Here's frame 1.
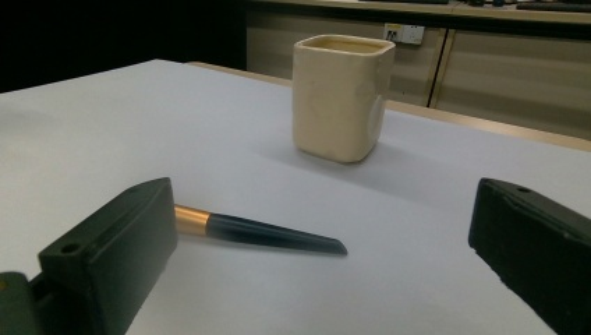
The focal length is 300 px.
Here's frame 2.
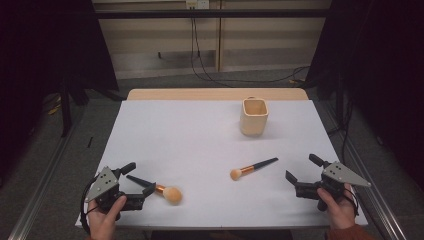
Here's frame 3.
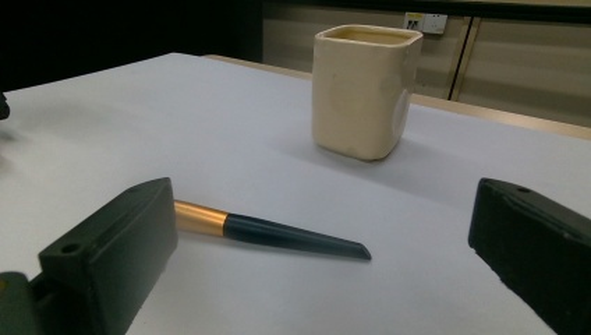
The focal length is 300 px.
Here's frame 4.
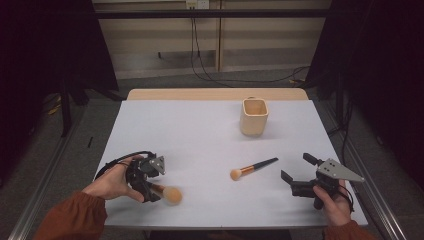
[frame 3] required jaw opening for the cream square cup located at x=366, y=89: 9.1 centimetres
